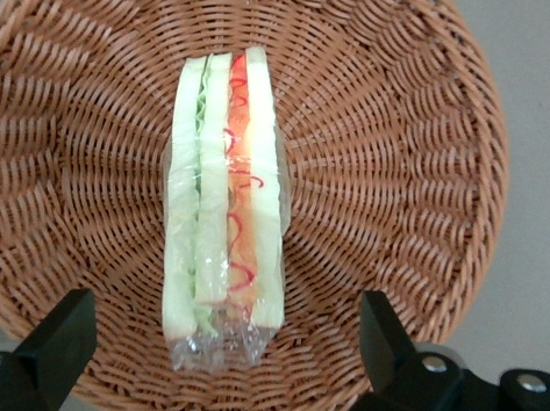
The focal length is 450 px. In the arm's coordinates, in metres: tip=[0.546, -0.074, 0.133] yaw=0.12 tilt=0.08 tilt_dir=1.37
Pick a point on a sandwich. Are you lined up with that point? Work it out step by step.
Sandwich: at (223, 206)
Spot straight below the gripper: (232, 289)
Gap right in the image ≈ -0.004 m
Gap up in the image ≈ 0.028 m
Image right, in the arm's axes = (cos(yaw), sin(yaw)) = (cos(0.12), sin(0.12)) = (0.993, 0.120)
Image up, in the arm's axes = (-sin(yaw), cos(yaw)) = (-0.120, 0.993)
Move = gap right · image right + gap up · image up = -0.004 · (0.993, 0.120) + 0.028 · (-0.120, 0.993) = (-0.007, 0.027) m
New position = tip + move = (0.546, -0.074) + (-0.007, 0.027) = (0.539, -0.047) m
Distance to move = √((-0.007)² + 0.027²) = 0.028 m
Lined up (within 0.02 m)? 0.028 ≥ 0.02, so no
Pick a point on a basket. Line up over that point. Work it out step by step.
Basket: at (400, 79)
Spot straight below the gripper: (232, 289)
Gap right in the image ≈ 0.098 m
Gap up in the image ≈ 0.086 m
Image right, in the arm's axes = (cos(yaw), sin(yaw)) = (cos(0.12), sin(0.12)) = (0.993, 0.120)
Image up, in the arm's axes = (-sin(yaw), cos(yaw)) = (-0.120, 0.993)
Move = gap right · image right + gap up · image up = 0.098 · (0.993, 0.120) + 0.086 · (-0.120, 0.993) = (0.087, 0.097) m
New position = tip + move = (0.546, -0.074) + (0.087, 0.097) = (0.633, 0.023) m
Distance to move = √(0.087² + 0.097²) = 0.130 m
Already lined up (within 0.02 m)? 0.130 ≥ 0.02, so no
